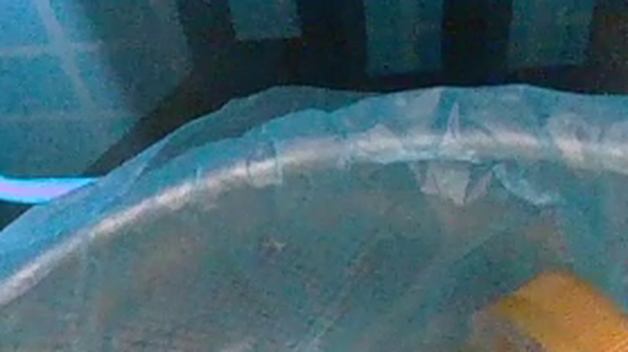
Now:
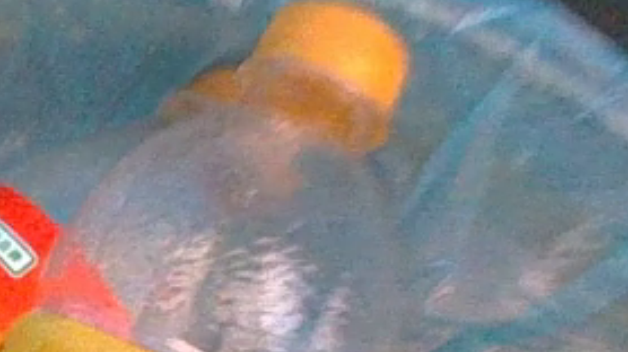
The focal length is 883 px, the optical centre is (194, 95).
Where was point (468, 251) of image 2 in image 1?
out of view
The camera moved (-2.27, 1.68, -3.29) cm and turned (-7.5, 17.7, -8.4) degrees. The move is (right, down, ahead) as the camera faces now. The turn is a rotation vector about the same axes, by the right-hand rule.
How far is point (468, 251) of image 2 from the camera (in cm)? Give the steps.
Match in image 1: out of view, so can't triangulate
Depth by eye ≈ 22.7 cm
